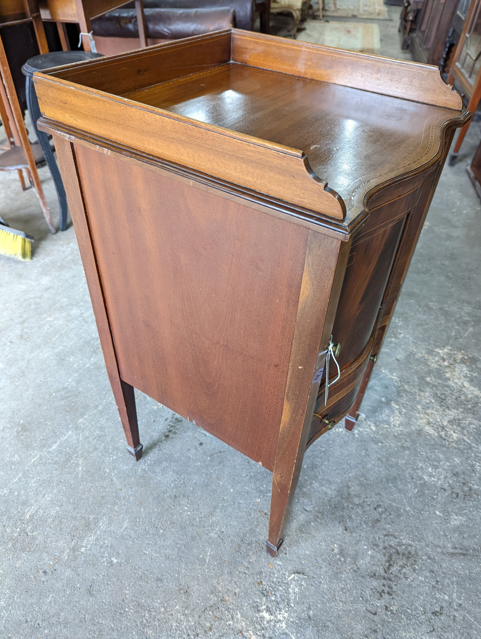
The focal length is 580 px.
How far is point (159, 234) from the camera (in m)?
0.83
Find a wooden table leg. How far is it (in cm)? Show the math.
Position in the image: (97, 295)
Opposite edges: (56, 134), (138, 459)
Size in the image = √((138 − 56)² + (459 − 134)²) = 335 px
Physical size ≈ 57.9 cm
Distance from the camera = focal length × physical size ÷ size in the image = 580 × 57.9 ÷ 335 = 100.2 cm
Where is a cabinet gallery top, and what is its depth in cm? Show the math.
Position in the image: (260, 116)
Opposite edges: (37, 90), (458, 122)
Size in the image = √((458 − 37)² + (122 − 90)²) = 422 px
Physical size ≈ 63.4 cm
Distance from the camera = focal length × physical size ÷ size in the image = 580 × 63.4 ÷ 422 = 87.1 cm
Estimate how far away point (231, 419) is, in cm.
98.1
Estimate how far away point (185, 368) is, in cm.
98.5
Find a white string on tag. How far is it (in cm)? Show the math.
Position in the image: (327, 368)
Opposite edges: (326, 405), (331, 335)
Size in the image = √((331 − 326)² + (405 − 335)²) = 70 px
Physical size ≈ 10.0 cm
Distance from the camera = focal length × physical size ÷ size in the image = 580 × 10.0 ÷ 70 = 82.9 cm
